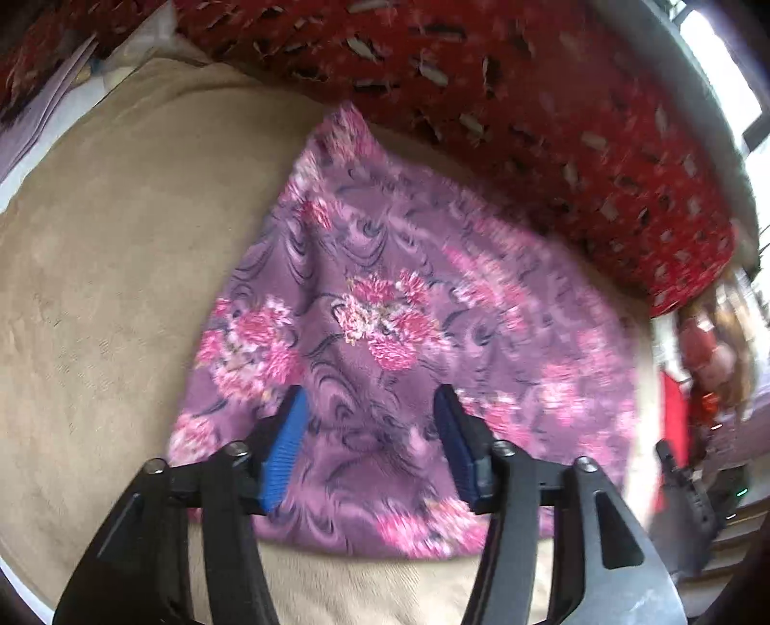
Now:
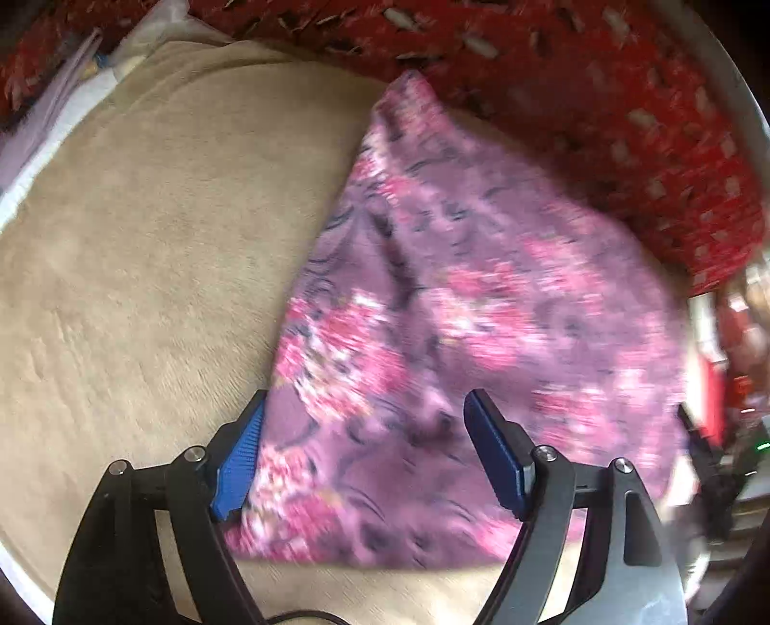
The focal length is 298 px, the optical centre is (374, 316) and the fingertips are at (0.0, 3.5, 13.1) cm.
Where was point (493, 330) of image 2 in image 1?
[395, 334]
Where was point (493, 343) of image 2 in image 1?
[394, 347]
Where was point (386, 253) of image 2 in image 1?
[297, 265]
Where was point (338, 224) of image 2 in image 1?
[262, 239]
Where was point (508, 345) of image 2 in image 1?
[410, 350]
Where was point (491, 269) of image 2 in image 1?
[400, 280]
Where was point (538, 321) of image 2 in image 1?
[444, 329]
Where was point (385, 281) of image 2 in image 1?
[294, 289]
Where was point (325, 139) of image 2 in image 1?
[271, 162]
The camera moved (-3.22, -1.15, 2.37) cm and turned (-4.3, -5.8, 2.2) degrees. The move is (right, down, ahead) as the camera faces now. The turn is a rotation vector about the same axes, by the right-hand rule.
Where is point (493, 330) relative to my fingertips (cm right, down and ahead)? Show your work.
Same point in image 1: (395, 334)
Lens distortion: too large to triangulate
Estimated depth ≈ 14.1 cm
Right of the camera ≈ 6.0 cm
Down from the camera ≈ 0.7 cm
From the fingertips = (right, down, depth) − fingertips = (6.0, 0.7, 14.1) − (0.0, 3.5, 13.1) = (6.0, -2.8, 1.0) cm
Between the fingers? no
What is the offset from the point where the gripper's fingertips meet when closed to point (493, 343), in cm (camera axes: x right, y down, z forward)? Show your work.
Same point in image 1: (394, 347)
Lens distortion: too large to triangulate
Estimated depth ≈ 13.7 cm
Right of the camera ≈ 5.8 cm
Down from the camera ≈ 1.4 cm
From the fingertips = (right, down, depth) − fingertips = (5.8, 1.4, 13.7) − (0.0, 3.5, 13.1) = (5.8, -2.1, 0.6) cm
Between the fingers? no
